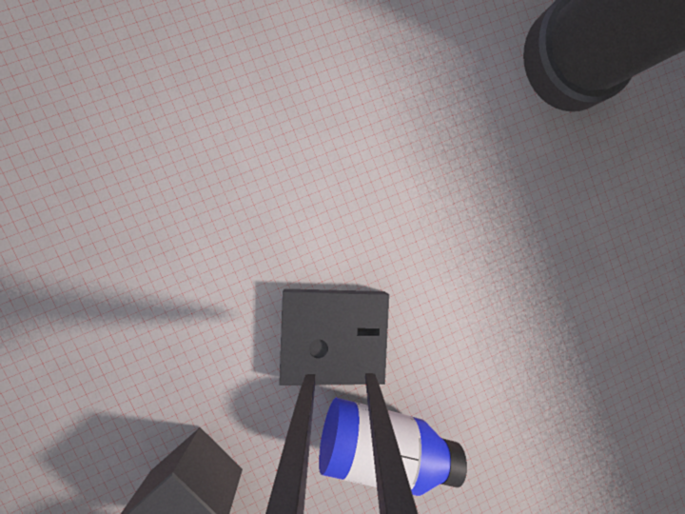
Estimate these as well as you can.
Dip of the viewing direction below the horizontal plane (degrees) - 83°
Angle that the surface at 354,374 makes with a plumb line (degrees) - 90°
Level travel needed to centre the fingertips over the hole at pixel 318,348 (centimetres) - 1 centimetre
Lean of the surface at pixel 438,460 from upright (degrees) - 49°
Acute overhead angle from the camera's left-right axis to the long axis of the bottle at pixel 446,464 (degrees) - 17°
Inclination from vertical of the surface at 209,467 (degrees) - 0°
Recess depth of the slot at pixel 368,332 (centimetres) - 1 centimetre
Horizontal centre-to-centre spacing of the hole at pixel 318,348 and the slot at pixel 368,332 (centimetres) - 4 centimetres
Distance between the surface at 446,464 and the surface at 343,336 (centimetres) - 12 centimetres
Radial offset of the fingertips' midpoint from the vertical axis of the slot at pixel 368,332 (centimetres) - 3 centimetres
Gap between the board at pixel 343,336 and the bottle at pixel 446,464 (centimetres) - 1 centimetre
